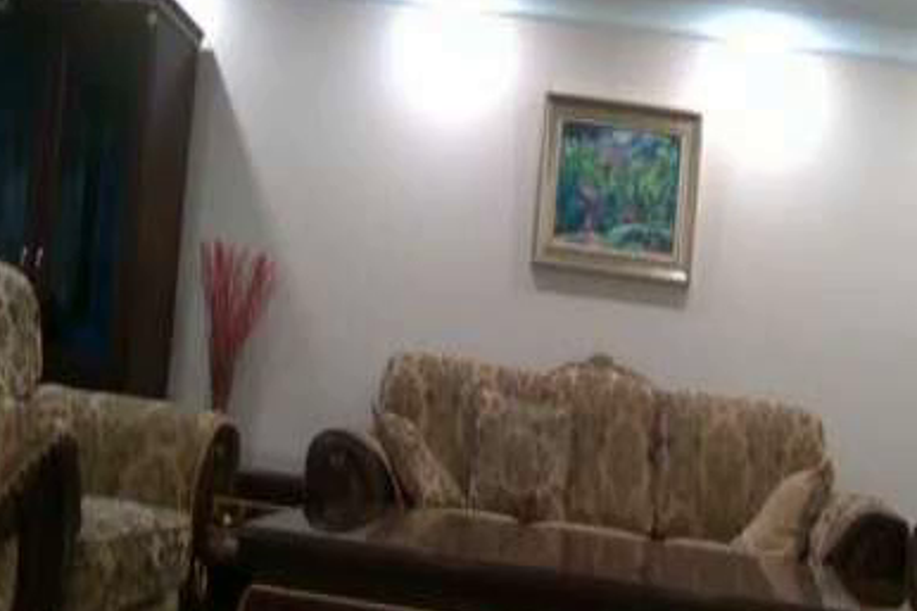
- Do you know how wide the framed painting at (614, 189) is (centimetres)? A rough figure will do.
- 77 centimetres
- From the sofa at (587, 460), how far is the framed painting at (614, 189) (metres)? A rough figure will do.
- Just about 1.05 metres.
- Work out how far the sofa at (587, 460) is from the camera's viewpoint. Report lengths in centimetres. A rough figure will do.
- Close to 341 centimetres.
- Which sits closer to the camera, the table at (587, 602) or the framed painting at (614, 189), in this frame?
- The table, it seems.
